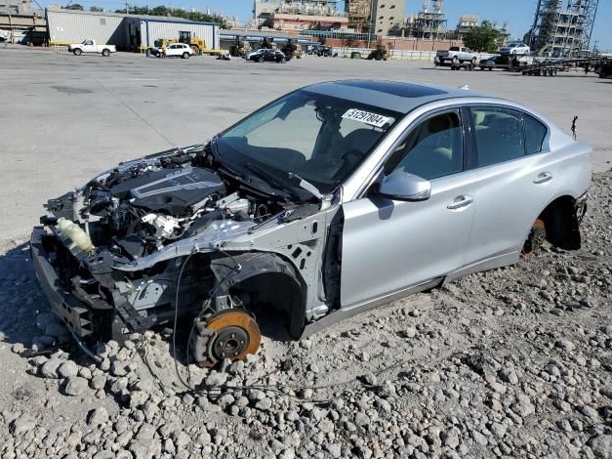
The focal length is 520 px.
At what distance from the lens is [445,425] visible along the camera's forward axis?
2.98 m

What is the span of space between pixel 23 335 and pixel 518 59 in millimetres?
50726

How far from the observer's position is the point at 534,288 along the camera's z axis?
15.3 feet

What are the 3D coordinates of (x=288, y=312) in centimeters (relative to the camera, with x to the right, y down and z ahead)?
(-12, 56, 354)

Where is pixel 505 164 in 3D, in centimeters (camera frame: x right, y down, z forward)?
(162, -53, 423)

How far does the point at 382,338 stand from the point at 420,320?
43 cm

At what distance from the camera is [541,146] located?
4.64 metres

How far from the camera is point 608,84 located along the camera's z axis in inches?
1371

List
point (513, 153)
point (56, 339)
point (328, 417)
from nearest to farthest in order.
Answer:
point (328, 417)
point (56, 339)
point (513, 153)

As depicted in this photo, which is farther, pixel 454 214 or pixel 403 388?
pixel 454 214

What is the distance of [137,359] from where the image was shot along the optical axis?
329 centimetres

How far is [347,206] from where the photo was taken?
333 centimetres

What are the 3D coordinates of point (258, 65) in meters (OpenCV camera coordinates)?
(-3.81, -13.02, 41.55)

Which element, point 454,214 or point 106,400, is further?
point 454,214

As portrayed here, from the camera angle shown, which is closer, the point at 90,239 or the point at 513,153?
the point at 90,239

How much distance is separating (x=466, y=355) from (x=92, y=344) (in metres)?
2.49

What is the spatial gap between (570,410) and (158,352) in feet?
8.48

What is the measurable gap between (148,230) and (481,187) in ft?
8.08

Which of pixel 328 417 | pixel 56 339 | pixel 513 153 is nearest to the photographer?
pixel 328 417

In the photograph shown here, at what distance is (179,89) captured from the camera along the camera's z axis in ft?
63.4

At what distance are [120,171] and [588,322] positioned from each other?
157 inches

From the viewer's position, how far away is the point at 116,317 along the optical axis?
9.90 feet

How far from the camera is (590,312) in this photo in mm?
4339
